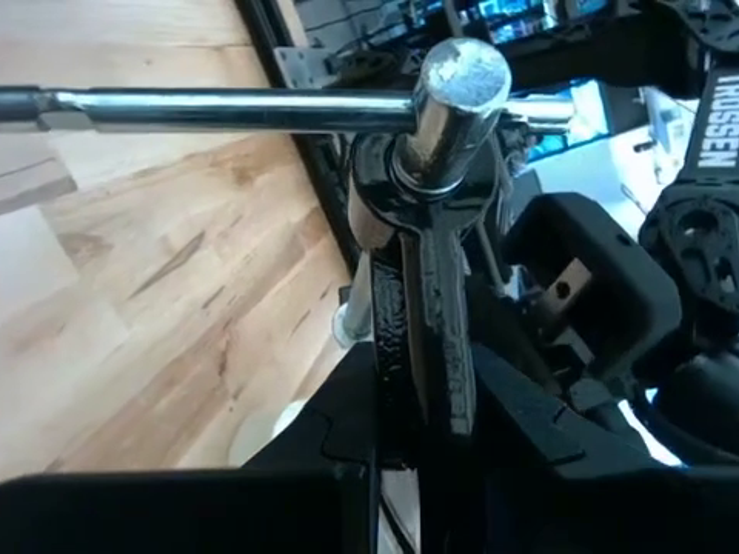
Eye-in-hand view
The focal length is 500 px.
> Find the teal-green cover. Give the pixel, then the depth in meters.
can't see any teal-green cover
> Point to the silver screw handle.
column 210, row 105
